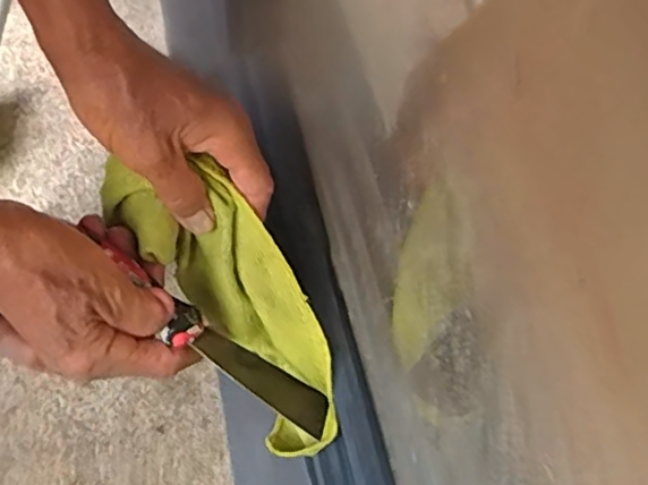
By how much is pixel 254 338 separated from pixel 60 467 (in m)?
0.380

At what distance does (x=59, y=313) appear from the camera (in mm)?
343

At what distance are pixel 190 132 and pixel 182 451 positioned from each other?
43.4cm

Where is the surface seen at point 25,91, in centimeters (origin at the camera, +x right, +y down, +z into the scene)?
(-41.9, -21.2, 97.6)

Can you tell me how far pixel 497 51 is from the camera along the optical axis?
0.493 metres

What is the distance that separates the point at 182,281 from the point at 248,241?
5.9cm

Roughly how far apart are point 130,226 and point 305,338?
123mm

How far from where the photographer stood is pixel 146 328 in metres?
0.377

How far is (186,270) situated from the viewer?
17.41 inches

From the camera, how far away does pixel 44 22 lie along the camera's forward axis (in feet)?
1.121

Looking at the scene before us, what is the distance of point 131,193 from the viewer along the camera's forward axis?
1.331ft

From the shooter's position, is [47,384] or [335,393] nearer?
[335,393]

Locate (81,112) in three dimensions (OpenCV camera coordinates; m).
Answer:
(-0.126, -0.067, 0.361)

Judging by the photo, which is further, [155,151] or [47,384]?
[47,384]

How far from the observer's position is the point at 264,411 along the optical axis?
462 mm

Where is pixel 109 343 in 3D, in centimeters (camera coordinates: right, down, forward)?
(-11.3, 5.3, 36.6)

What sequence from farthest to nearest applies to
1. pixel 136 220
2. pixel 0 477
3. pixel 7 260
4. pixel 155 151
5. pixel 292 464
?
pixel 0 477 > pixel 292 464 > pixel 136 220 > pixel 155 151 > pixel 7 260

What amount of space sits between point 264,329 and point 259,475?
0.097 metres

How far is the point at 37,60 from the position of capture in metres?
1.009

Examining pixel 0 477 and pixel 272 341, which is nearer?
pixel 272 341

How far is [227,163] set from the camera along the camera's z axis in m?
0.394

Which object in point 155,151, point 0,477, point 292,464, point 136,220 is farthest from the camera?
point 0,477
